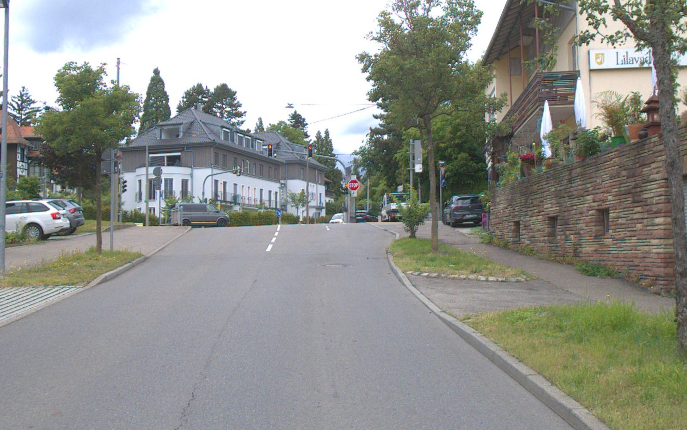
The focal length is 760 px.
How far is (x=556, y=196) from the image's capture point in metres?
18.9

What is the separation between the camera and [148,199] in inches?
2774

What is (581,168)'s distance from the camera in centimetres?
1739

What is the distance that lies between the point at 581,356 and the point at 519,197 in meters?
15.8

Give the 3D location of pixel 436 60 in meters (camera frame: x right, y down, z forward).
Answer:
(2.00, -3.14, 16.25)

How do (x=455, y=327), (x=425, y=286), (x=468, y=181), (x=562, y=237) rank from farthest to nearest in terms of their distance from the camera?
(x=468, y=181) → (x=562, y=237) → (x=425, y=286) → (x=455, y=327)

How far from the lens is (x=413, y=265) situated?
15660 mm

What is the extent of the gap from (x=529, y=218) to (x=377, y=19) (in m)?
6.83

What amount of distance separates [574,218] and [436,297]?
23.2ft

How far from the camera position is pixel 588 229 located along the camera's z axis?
16839 mm

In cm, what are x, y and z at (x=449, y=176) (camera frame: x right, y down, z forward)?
(764, -266, 5518)

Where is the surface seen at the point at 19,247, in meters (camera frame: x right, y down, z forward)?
(-10.31, 0.99, 23.76)

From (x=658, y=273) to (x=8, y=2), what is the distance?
1375 centimetres

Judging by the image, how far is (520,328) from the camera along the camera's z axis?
805 centimetres

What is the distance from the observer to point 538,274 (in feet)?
50.2

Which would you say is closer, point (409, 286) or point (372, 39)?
point (409, 286)

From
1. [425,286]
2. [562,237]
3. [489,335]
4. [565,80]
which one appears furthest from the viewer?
[565,80]

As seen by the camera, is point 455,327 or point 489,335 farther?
point 455,327

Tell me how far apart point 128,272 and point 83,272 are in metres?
1.32

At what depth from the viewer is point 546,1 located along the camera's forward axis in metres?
7.27

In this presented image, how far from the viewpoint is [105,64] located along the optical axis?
17.9 meters

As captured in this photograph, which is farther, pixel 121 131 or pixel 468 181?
pixel 468 181

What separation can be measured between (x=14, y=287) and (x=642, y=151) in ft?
38.7
